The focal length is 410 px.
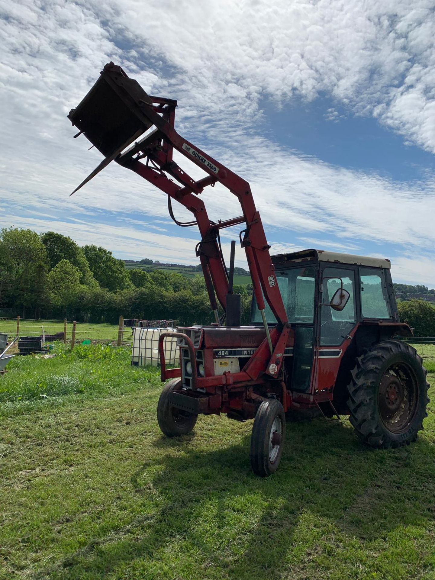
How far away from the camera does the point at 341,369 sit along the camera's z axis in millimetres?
5852

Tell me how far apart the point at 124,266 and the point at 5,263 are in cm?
2199

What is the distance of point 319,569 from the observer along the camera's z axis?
2.99 meters

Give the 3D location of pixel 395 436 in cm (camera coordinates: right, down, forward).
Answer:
(233, 192, 544)

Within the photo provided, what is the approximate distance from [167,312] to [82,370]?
3071cm

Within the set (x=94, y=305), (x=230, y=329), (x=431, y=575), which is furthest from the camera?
(x=94, y=305)

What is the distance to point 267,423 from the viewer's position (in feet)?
14.6

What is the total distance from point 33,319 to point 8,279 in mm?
6691

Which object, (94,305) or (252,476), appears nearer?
(252,476)

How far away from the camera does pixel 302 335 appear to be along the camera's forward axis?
557 centimetres

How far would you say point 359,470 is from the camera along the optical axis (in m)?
4.70

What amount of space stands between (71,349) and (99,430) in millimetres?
8624

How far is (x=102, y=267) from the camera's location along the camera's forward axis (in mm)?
64125

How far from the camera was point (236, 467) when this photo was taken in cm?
471

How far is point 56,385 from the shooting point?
7773 mm

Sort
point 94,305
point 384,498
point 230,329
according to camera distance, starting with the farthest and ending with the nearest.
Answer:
point 94,305
point 230,329
point 384,498

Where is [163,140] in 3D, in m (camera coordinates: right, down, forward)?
(-0.63, -1.74, 4.85)

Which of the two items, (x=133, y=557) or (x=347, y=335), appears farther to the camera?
(x=347, y=335)

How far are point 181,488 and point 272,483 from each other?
0.95 meters

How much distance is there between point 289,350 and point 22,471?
3.46 meters

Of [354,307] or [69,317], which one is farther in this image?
[69,317]

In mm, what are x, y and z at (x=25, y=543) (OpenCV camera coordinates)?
(-1473, 1945, 3176)

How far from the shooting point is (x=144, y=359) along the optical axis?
1159cm
